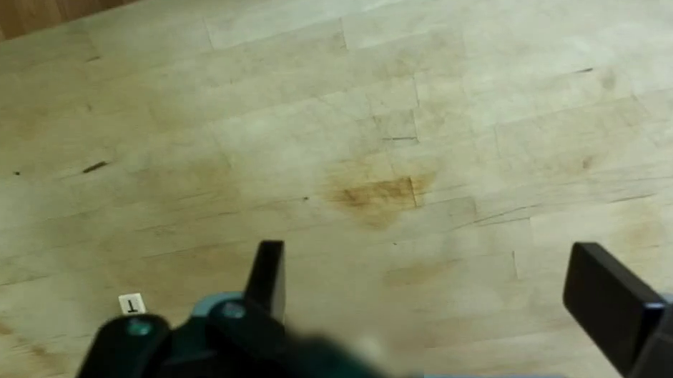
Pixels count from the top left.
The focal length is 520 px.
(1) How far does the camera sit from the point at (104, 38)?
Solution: 37.7 cm or so.
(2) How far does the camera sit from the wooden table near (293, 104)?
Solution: 37.0 cm or so.
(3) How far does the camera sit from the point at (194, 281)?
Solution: 41.8 cm or so.
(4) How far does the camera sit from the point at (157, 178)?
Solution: 39.9 cm or so.
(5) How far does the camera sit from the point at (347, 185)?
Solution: 38.0 cm or so.
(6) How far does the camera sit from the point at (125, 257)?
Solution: 42.0 cm or so.
